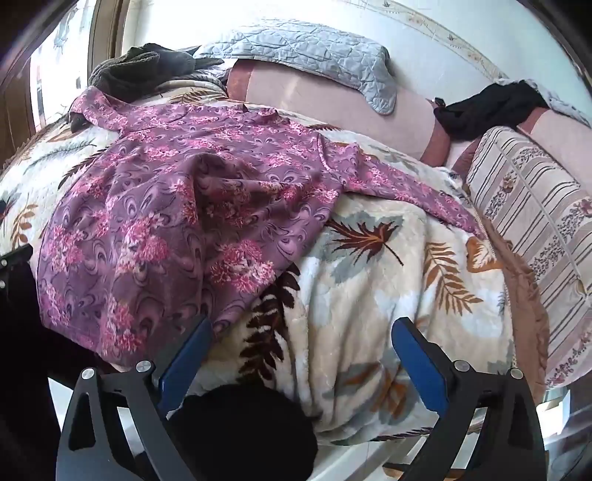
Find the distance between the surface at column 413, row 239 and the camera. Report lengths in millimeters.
about 298 millimeters
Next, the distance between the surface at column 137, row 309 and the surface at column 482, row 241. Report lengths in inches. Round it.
about 25 inches
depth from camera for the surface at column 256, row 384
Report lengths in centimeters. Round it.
about 19 centimeters
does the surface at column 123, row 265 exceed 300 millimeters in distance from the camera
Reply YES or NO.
NO
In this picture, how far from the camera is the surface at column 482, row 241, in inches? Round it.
about 16 inches
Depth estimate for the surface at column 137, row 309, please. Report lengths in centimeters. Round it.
about 13 centimeters
